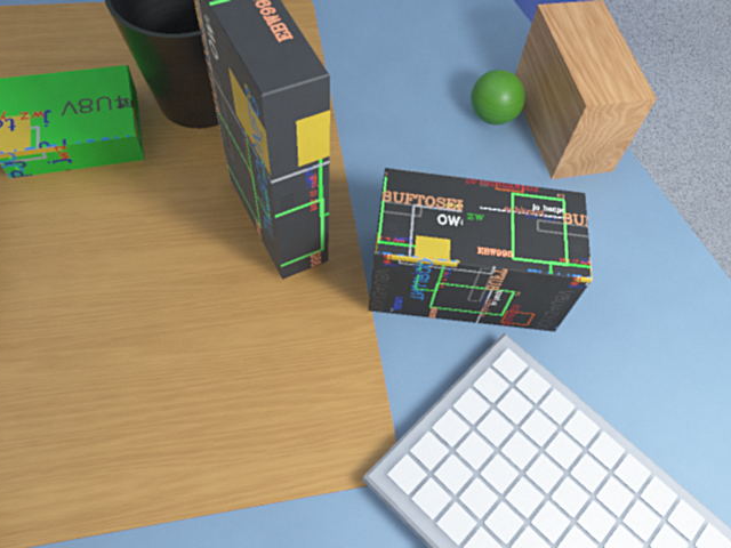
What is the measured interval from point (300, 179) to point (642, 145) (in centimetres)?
149.6

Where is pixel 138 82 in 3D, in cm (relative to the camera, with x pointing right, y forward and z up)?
(-17.7, 53.5, 15.0)

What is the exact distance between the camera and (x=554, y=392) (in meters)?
0.407

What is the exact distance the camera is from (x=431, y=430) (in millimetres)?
394

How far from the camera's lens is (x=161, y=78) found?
18.26 inches

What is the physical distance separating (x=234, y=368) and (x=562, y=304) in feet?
0.686

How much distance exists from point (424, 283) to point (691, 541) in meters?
0.214

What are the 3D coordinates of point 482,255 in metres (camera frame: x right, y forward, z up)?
(0.068, 0.385, 0.011)

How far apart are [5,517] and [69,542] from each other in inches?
1.48

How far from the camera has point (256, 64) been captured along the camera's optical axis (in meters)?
0.314

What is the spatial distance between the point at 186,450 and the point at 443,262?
18.6 centimetres

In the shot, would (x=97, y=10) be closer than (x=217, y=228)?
No

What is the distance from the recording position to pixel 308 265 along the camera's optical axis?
45.5 centimetres

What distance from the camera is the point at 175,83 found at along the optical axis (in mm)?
466

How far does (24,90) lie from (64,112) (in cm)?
3.6

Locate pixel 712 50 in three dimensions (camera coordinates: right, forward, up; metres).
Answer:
(0.990, 1.838, 0.638)

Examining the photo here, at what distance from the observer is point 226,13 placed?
330 millimetres

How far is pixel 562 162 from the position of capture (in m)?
0.496

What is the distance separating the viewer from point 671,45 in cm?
183.8
